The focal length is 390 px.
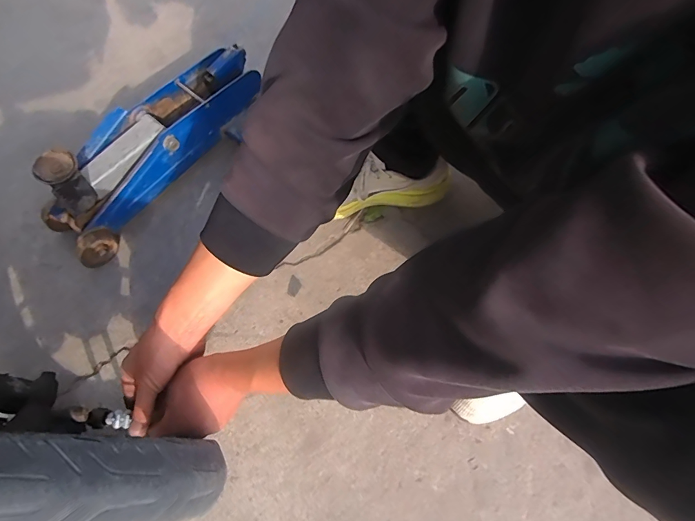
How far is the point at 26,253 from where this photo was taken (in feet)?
1.91

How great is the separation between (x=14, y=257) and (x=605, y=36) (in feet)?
2.53

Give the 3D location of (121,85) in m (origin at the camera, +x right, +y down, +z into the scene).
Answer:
(-0.461, -0.355, 0.739)

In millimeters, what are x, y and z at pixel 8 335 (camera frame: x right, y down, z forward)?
(-511, 113, 527)

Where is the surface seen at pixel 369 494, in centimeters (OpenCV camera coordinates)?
(2.6, 30.4, 51.2)

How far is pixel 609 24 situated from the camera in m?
0.19

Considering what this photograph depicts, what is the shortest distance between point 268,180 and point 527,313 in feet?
0.71

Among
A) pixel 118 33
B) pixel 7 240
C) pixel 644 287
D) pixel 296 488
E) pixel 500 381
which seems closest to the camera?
pixel 644 287

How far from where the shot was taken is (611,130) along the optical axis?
0.743 ft

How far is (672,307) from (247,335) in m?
0.51

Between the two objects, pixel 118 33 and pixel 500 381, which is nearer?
pixel 500 381

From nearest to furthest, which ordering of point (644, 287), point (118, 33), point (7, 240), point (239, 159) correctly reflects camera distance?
point (644, 287) → point (239, 159) → point (7, 240) → point (118, 33)

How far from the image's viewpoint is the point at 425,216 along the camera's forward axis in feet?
2.22

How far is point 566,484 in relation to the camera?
536mm

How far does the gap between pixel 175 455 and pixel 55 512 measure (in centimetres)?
8.5

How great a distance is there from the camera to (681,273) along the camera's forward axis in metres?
0.16

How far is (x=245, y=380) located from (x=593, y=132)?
308 mm

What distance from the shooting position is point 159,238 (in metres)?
0.61

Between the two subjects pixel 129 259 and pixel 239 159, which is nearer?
pixel 239 159

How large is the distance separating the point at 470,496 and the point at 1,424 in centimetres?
53.5

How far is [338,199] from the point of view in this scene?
346mm

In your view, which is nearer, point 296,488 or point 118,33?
point 296,488

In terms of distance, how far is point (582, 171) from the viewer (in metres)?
0.23
